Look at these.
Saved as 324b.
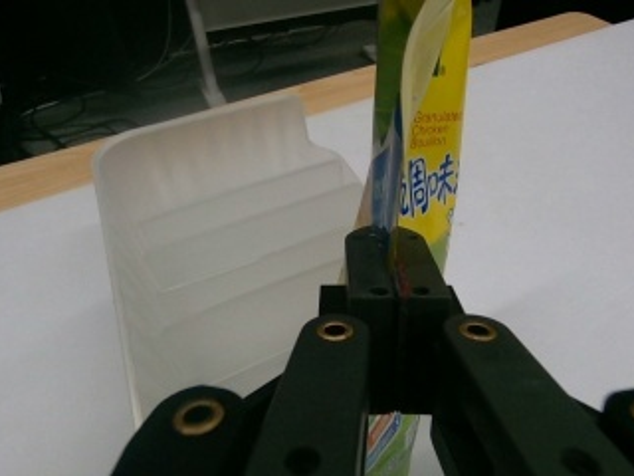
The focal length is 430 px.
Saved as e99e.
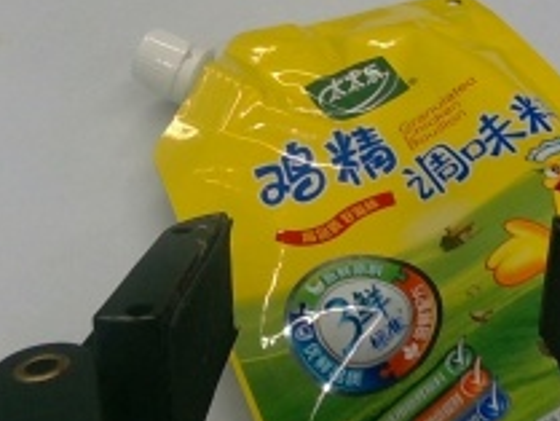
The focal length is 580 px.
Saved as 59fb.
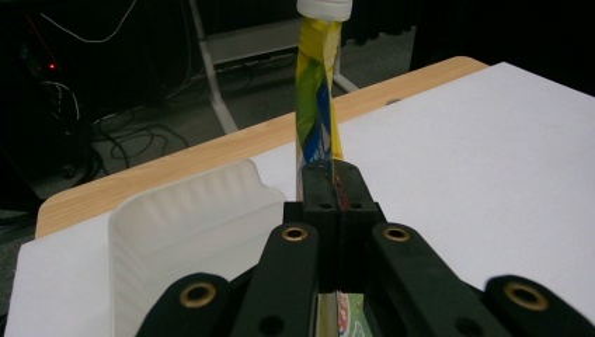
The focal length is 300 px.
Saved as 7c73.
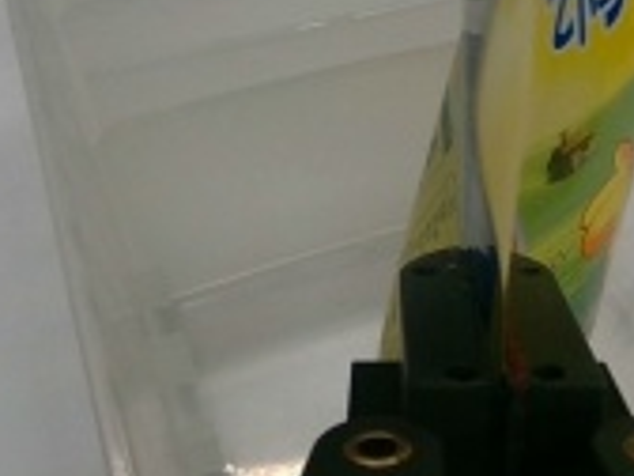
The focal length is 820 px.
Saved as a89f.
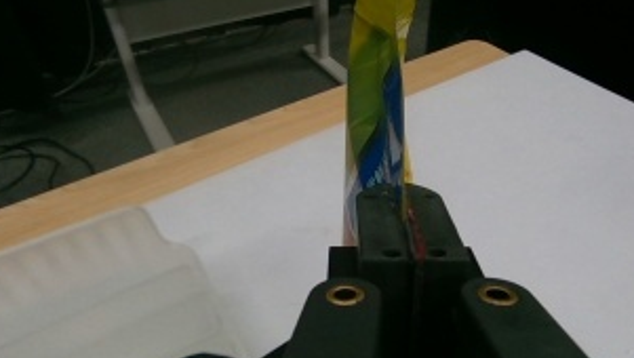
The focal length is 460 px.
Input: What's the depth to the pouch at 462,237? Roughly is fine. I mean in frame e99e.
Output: 16 cm.
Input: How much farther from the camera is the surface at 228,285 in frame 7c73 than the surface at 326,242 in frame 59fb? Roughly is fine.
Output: 14 cm.
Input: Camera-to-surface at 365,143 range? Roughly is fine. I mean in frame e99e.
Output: 19 cm.
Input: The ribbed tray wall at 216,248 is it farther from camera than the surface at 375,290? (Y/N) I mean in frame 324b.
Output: Y.
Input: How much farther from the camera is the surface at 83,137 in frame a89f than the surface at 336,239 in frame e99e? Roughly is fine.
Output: 135 cm.
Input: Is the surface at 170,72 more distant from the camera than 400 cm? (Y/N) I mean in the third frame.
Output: N.
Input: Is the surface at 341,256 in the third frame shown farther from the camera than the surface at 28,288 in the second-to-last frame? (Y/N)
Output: N.
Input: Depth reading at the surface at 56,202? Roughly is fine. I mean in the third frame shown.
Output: 40 cm.
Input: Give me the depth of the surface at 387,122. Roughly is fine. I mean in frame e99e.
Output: 19 cm.
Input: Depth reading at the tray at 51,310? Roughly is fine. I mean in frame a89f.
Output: 29 cm.
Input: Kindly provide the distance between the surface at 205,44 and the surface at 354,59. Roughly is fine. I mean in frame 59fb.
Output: 103 cm.
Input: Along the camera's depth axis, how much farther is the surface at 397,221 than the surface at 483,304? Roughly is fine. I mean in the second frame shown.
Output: 3 cm.
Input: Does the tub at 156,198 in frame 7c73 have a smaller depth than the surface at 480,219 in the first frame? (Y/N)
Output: Y.
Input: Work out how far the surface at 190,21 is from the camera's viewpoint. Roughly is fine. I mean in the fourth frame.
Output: 21 cm.
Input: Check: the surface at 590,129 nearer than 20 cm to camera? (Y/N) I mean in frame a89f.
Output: N.
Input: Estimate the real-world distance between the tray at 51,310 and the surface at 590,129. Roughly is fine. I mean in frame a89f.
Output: 53 cm.
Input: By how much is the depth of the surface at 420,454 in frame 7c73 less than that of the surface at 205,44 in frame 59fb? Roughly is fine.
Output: 134 cm.
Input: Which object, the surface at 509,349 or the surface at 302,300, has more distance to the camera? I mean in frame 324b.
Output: The surface at 302,300.
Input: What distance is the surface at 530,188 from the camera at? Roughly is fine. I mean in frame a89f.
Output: 42 cm.
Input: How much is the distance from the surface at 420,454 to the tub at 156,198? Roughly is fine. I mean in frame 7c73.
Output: 15 cm.
